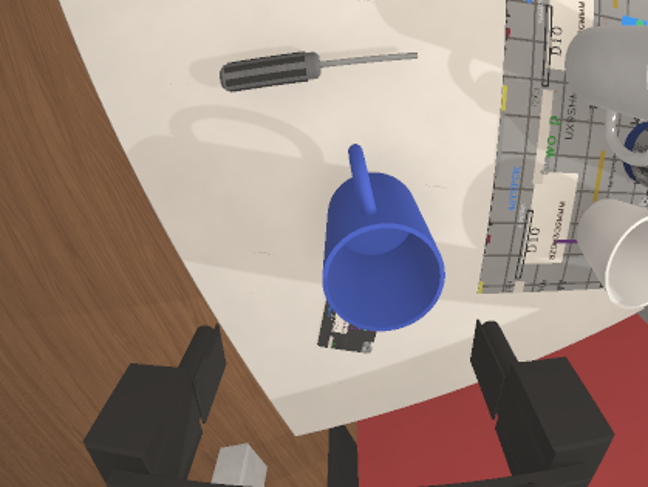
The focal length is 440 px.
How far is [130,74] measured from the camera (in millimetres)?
328

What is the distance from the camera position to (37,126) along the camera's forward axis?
123.0 centimetres

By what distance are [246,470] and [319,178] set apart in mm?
1661

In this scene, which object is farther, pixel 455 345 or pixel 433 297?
pixel 455 345

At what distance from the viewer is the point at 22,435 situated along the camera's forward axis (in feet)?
6.31

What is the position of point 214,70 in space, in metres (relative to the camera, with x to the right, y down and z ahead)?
(-0.088, -0.137, 0.326)

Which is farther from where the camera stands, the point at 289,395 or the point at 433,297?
the point at 289,395

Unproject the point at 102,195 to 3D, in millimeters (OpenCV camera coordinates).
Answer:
(-727, -148, 1323)

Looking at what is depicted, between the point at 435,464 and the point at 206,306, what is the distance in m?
1.03

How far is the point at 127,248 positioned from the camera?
1.40 metres

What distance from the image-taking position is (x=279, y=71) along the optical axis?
0.30 meters

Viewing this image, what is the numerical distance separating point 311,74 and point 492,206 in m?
0.19

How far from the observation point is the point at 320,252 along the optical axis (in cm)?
38.8

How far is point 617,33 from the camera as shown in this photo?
240 millimetres

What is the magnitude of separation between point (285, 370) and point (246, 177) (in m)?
0.21

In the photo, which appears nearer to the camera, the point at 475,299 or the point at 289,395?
the point at 475,299

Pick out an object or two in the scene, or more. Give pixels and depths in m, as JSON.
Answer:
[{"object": "screwdriver", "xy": [288, 68], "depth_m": 0.304}, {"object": "cup", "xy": [637, 252], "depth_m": 0.346}, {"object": "mug", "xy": [379, 260], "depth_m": 0.371}]

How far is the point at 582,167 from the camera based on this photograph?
0.34 metres
